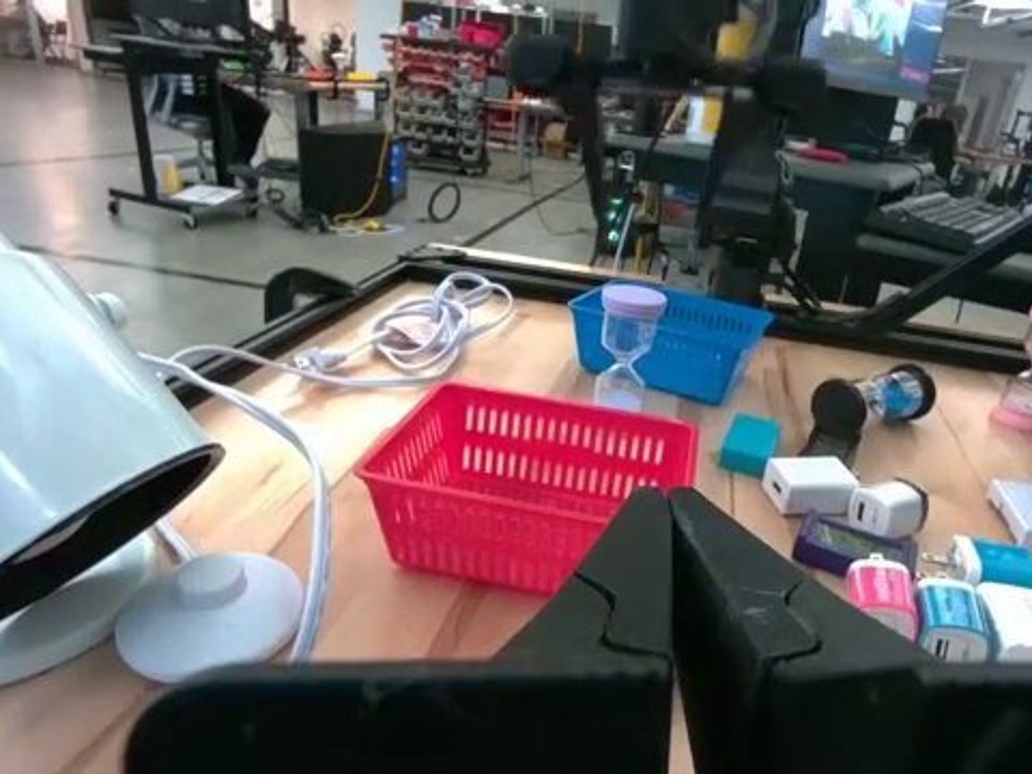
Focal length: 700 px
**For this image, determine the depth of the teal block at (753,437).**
Estimated at 48.1 centimetres.

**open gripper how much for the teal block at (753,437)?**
Around 3.6 centimetres across.

